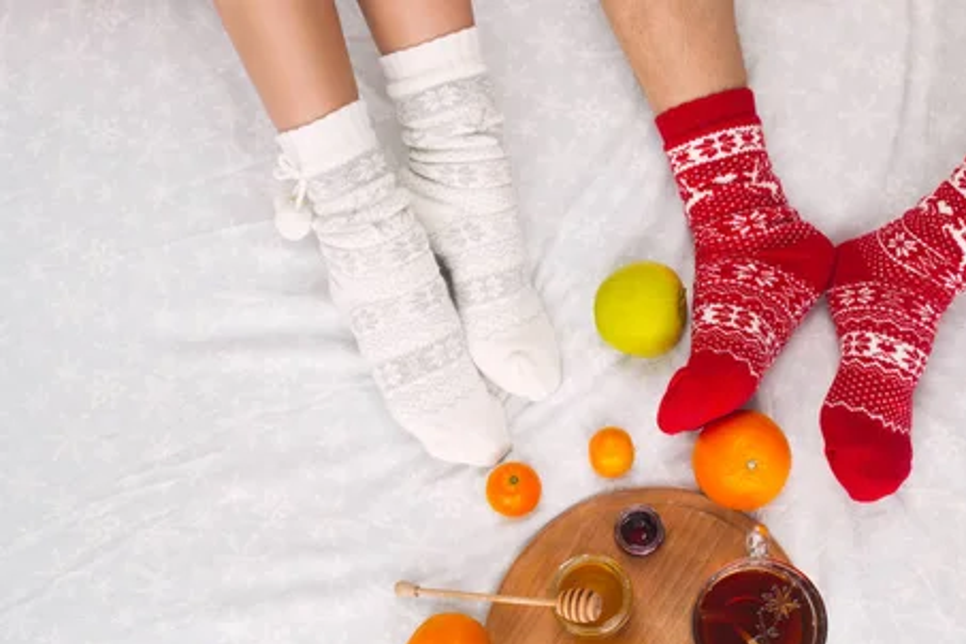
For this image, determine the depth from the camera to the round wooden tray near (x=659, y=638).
I'd say 1193 mm.
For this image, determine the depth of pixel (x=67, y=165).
I'd say 1362 mm.
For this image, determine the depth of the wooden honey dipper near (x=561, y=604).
I'd say 1159 mm.
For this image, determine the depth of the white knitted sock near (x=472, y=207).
I'd say 1264 mm.
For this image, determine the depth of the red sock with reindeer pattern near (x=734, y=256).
I'd say 1295 mm.
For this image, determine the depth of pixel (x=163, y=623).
I'd say 1250 mm.
